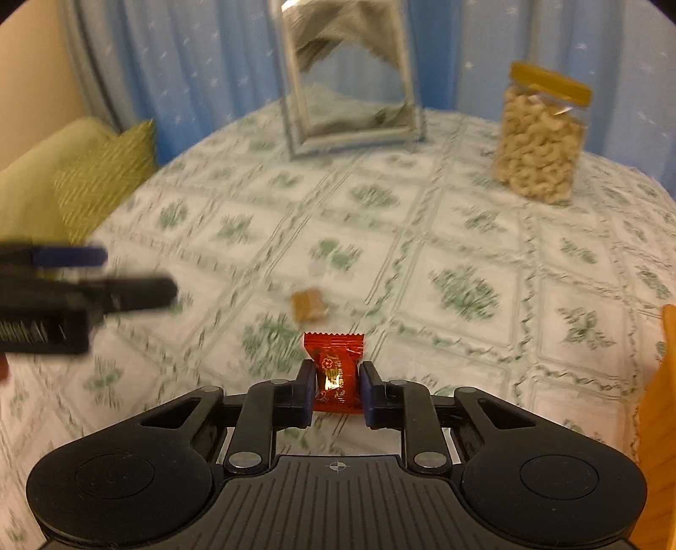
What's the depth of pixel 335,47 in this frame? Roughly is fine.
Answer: It's 28 cm away.
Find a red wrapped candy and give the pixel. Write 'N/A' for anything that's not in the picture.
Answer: 336,372
